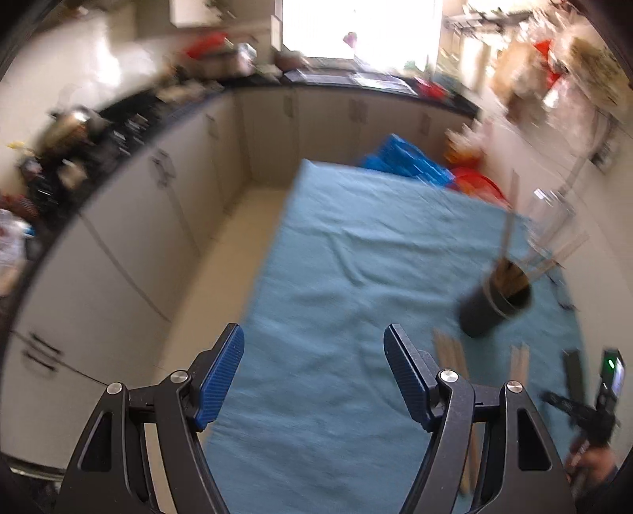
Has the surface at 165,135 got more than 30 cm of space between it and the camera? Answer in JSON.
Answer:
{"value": true}
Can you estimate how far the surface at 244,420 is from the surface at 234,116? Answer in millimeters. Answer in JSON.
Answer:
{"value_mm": 1481}
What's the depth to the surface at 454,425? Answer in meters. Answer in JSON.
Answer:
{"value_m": 0.048}
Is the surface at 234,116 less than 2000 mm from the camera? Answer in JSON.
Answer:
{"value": true}
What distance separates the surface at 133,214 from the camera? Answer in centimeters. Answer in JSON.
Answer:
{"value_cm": 66.0}
